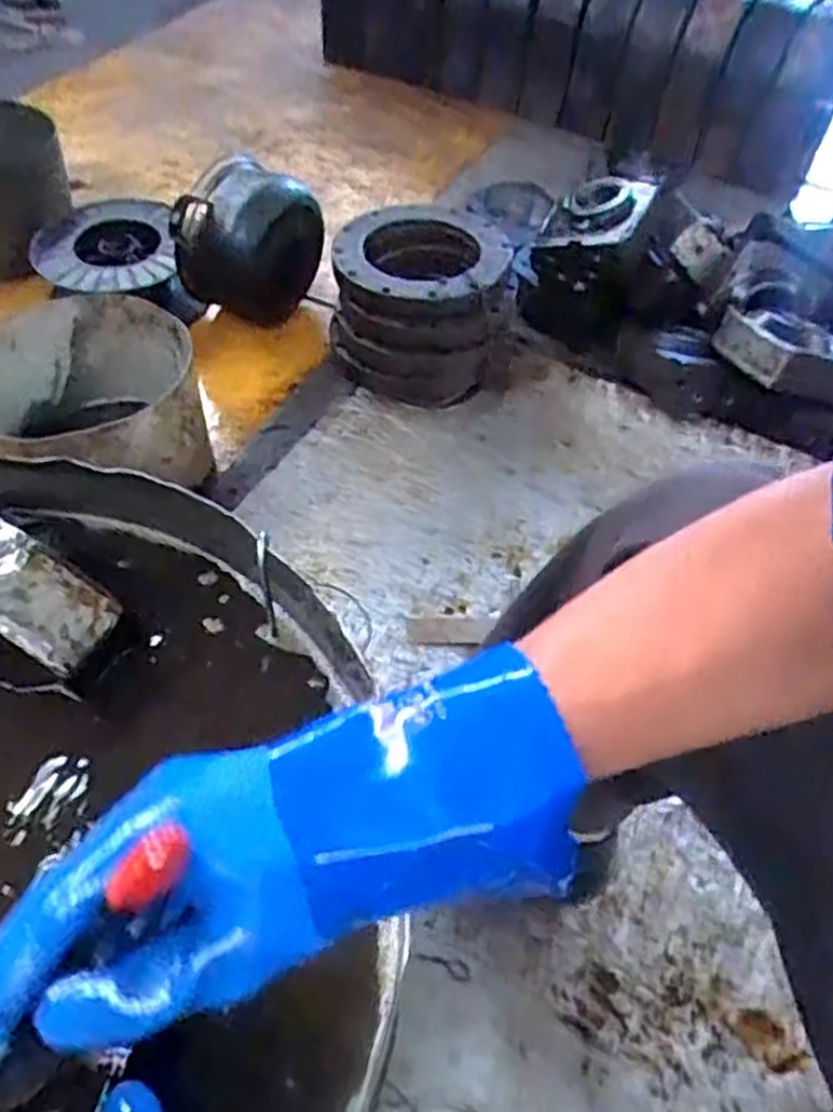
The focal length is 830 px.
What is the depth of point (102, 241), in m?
1.313
